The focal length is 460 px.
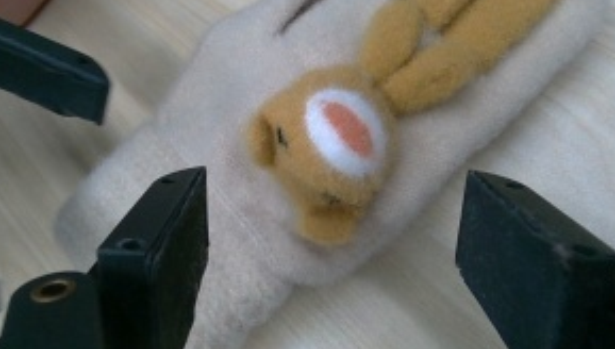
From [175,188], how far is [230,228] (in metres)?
0.06

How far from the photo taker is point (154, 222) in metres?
0.07

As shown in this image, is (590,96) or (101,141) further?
(101,141)

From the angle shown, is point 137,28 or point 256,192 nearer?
point 256,192

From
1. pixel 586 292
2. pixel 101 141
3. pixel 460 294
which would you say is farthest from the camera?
pixel 101 141

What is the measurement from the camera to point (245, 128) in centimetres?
13.3

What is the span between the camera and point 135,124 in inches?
7.86

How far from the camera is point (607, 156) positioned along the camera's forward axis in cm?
14.8

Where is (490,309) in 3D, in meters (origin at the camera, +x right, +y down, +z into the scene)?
(0.035, 0.026, 0.090)

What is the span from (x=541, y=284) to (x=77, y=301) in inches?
2.73

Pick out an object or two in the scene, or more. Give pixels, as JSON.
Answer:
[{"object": "glove", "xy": [243, 124]}]

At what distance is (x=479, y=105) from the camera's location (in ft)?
0.49

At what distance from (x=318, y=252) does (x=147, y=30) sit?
0.463 feet

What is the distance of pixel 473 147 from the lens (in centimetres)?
15.0

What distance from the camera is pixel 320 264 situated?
14.1cm

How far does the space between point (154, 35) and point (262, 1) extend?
2.95 inches

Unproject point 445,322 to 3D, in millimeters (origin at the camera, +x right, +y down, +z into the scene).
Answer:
(43, 46, 147)

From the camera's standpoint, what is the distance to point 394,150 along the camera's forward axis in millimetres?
134
